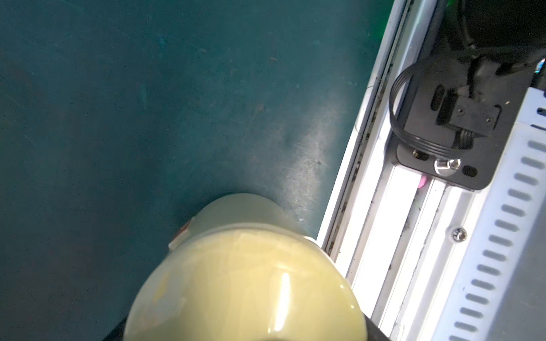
[request] Measure the straight-line distance from the spot at (272, 115) to the spot at (374, 241). In cm, please.
[reply] 11
[request] how far away is the spot at (391, 100) from the camera in this shot
In cm, please.
[reply] 16
[request] Camera-to-spot at (395, 21) range? In cm, please.
[reply] 17
[request] depth from camera for the spot at (12, 22)
In cm, please.
[reply] 14
[request] What's the range from the camera to the spot at (374, 241)? In cm, please.
[reply] 17
[request] depth from camera for the spot at (116, 238)
In cm, please.
[reply] 15
[request] Tell me how far into the scene the spot at (481, 49) sits, measured from the camera. In cm, please.
[reply] 15
